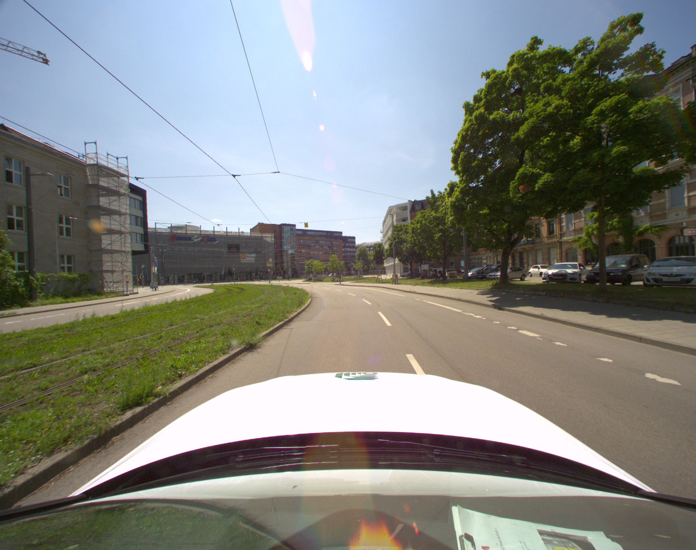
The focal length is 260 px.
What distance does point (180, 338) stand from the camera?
564 cm

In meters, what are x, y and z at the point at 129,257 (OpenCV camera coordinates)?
(-23.53, -1.63, 27.42)

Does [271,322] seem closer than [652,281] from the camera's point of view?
Yes

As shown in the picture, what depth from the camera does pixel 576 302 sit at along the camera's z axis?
10061 mm

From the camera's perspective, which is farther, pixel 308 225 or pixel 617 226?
pixel 617 226

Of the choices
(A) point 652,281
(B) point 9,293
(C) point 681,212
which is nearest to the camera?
(A) point 652,281

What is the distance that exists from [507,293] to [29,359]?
17.6m

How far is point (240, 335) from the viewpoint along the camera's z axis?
18.6 feet

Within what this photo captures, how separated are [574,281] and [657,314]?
10.0 metres

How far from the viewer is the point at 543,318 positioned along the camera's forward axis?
8468mm

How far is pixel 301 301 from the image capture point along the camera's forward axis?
1349cm

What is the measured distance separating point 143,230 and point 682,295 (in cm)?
7681

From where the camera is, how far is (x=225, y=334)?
6006 mm

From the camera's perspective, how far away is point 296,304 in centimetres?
1174

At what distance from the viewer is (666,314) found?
23.1ft

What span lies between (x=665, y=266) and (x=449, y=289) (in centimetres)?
1085

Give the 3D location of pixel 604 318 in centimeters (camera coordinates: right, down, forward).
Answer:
(716, 126, 743)

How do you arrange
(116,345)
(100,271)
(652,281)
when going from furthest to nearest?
(100,271) > (652,281) > (116,345)

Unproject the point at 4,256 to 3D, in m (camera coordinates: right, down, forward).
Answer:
(-20.11, -0.97, 15.05)

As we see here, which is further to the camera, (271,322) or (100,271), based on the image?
(100,271)

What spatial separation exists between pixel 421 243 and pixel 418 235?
43.4 inches

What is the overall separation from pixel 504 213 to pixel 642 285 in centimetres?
628

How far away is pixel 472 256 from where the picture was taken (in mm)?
57833
